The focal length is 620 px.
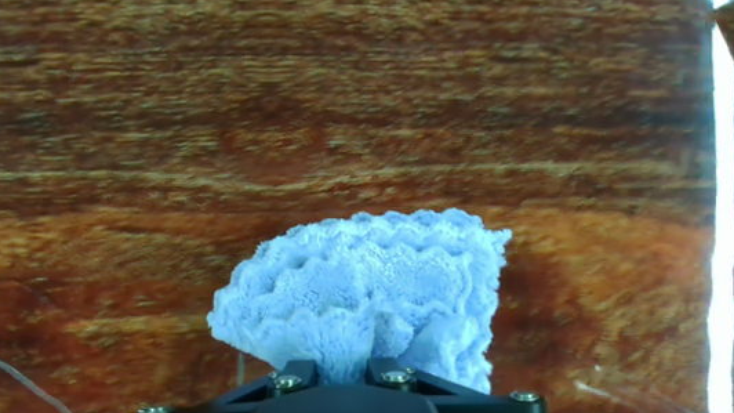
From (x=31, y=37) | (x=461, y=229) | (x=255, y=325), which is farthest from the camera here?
(x=31, y=37)

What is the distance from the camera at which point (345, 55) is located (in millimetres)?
284

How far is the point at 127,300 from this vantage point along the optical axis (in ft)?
0.921

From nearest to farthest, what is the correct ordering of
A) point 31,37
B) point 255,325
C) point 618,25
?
point 255,325, point 31,37, point 618,25

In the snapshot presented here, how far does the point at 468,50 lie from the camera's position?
0.288 meters

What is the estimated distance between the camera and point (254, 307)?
0.192 meters

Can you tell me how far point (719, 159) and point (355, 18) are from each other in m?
0.183

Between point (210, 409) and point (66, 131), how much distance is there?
7.79 inches

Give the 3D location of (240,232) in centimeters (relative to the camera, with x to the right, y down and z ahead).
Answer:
(-5.8, 1.2, 28.4)

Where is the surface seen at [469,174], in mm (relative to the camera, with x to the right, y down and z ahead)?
(48, -15, 291)

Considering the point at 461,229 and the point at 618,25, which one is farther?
the point at 618,25

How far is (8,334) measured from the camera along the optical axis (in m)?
0.277

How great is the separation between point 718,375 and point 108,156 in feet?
0.999

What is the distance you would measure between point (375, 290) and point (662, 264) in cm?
17.6

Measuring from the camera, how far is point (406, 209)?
0.290 metres

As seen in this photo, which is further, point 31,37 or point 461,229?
point 31,37

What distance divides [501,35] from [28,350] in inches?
10.18

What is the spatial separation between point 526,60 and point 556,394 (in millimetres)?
158

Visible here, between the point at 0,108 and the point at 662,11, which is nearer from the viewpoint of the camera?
the point at 0,108

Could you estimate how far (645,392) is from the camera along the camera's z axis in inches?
11.94

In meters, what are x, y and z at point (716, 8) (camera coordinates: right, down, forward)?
(0.163, -0.092, 0.297)

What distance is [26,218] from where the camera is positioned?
275mm

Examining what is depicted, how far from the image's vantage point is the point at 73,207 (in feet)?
0.908
